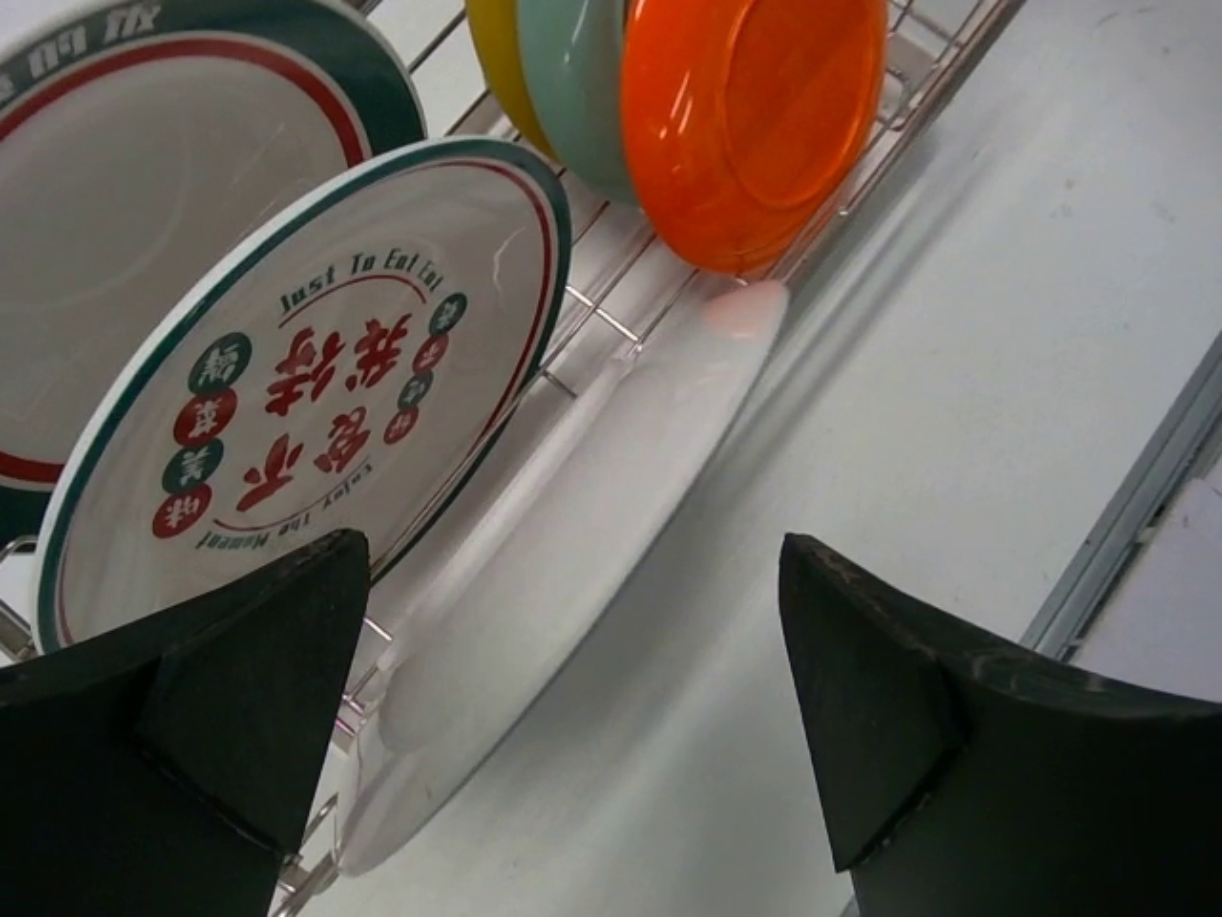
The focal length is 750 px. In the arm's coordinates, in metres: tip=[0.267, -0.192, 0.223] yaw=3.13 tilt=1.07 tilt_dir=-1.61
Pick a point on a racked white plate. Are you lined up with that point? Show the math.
Racked white plate: pixel (167, 123)
Going straight down, the gripper lands at: (569, 581)
Offset right in the image ≈ -0.108 m
Offset up in the image ≈ 0.114 m
Image right, in the arm's axes = (cos(yaw), sin(yaw)) = (cos(3.13), sin(3.13)) = (-1.000, 0.012)
Image up, in the arm's axes = (-sin(yaw), cos(yaw)) = (-0.012, -1.000)
Move = offset right × image right + offset up × image up = -0.108 × (-1.000, 0.012) + 0.114 × (-0.012, -1.000) = (0.107, -0.115) m
New position = tip + move = (0.267, -0.192) + (0.107, -0.115) = (0.374, -0.307) m
Distance to move = √(0.107² + (-0.115)²) = 0.157 m
Lined up (within 0.02 m)? 0.157 ≥ 0.02, so no
